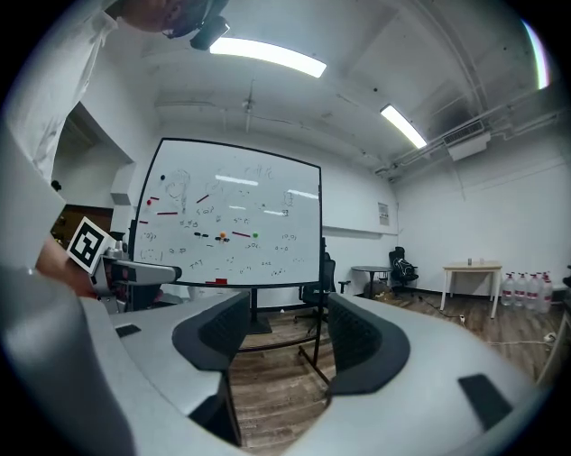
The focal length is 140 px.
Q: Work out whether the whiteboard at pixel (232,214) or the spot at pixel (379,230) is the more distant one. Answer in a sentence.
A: The spot at pixel (379,230), it's more distant.
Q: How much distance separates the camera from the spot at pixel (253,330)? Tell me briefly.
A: 4.7 ft or so.
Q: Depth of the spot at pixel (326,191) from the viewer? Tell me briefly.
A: Looks like 8.1 ft.
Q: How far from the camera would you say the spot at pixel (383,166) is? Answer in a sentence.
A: Its depth is about 8.9 ft.
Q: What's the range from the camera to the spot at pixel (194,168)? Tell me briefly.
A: About 2.3 ft from the camera.
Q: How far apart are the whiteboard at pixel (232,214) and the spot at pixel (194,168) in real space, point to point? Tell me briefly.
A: Close to 1.3 ft.
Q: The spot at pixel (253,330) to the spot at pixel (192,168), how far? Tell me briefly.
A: Looks like 5.9 ft.
